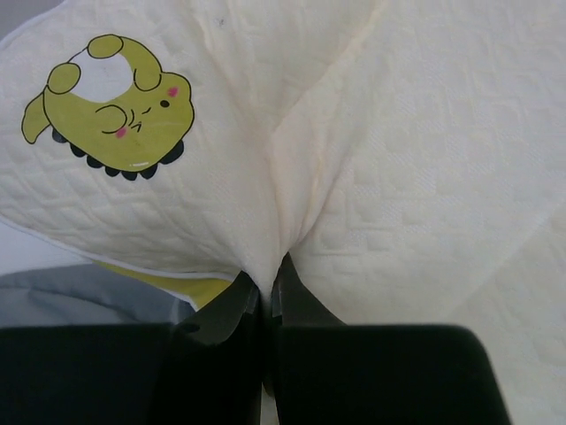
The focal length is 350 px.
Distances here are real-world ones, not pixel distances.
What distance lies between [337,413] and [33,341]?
28 mm

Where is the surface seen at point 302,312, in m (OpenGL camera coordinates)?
(0.004, -0.023, -0.082)

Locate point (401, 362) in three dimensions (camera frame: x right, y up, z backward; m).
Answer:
(0.010, -0.013, -0.030)

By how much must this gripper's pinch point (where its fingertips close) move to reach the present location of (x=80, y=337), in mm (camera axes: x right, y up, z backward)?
(-14, 8, 117)

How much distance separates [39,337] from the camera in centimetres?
3.2

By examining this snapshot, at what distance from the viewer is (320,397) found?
0.095ft

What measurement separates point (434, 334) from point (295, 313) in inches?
2.02

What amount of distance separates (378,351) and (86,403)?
0.99 inches

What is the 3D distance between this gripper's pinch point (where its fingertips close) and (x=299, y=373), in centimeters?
11.9

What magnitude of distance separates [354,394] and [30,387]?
1.08 inches

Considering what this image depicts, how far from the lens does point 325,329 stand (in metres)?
0.034

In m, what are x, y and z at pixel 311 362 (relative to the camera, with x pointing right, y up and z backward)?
(0.002, -0.013, -0.030)

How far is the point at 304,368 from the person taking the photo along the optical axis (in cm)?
3.1

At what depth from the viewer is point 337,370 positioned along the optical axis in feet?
0.098

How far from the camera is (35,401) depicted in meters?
0.028

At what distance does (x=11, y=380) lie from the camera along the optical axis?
2.9cm

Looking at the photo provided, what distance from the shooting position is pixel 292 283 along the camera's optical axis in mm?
103

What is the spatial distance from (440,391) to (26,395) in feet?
0.114

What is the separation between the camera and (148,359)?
30mm

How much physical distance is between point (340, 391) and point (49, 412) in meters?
0.024
